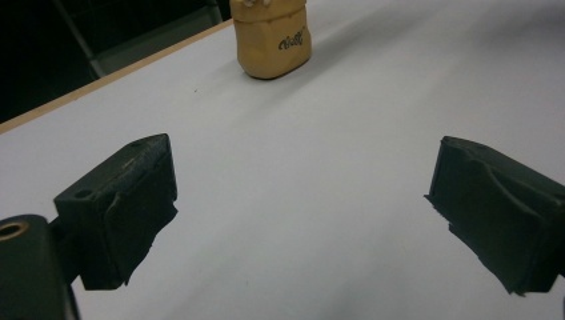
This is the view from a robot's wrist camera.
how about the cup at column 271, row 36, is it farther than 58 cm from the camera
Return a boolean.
False
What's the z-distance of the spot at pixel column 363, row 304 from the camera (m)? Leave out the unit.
0.132
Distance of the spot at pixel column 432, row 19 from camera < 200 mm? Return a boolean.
False
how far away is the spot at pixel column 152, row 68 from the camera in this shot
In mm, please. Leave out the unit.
409
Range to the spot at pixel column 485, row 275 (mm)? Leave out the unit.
132
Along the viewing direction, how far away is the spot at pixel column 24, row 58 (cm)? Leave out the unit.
127.2
